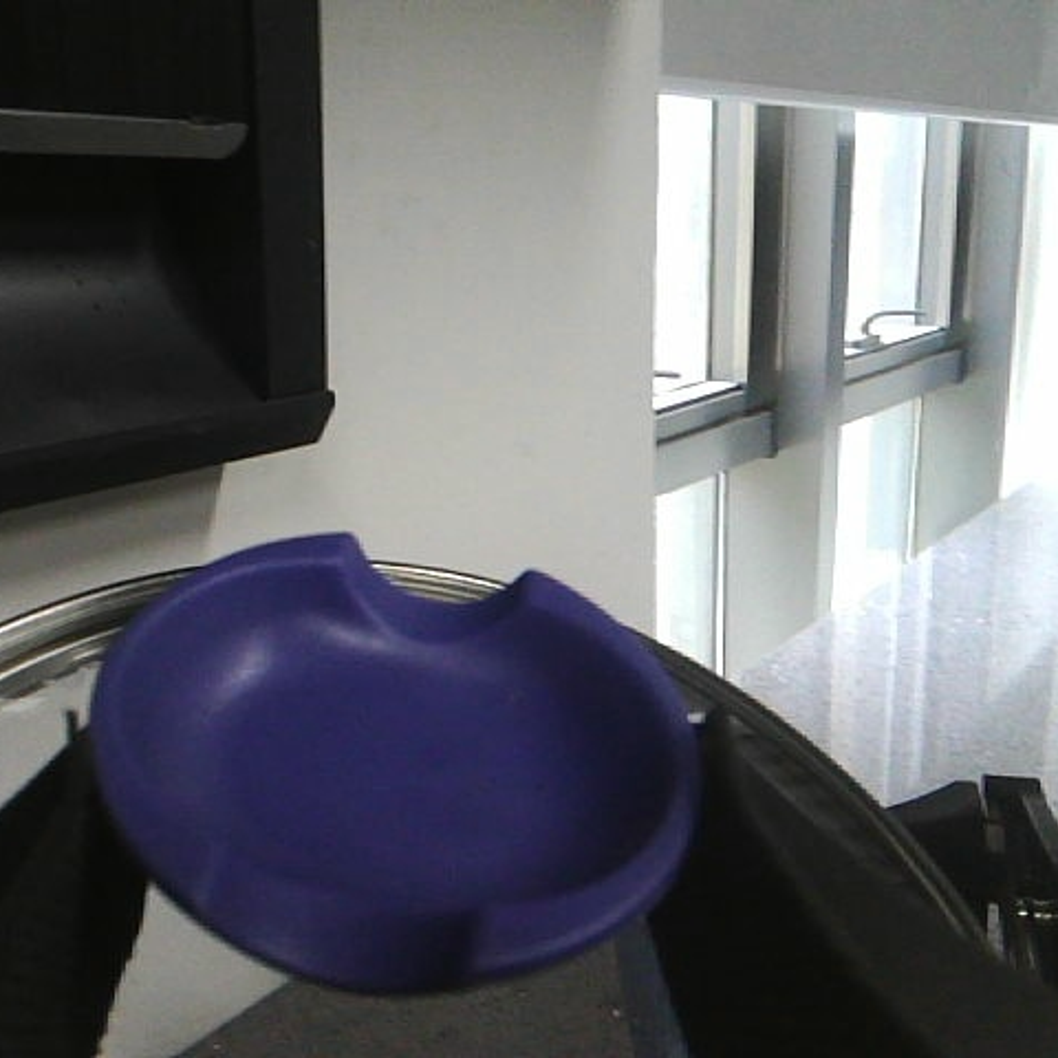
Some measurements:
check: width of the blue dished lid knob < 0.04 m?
no

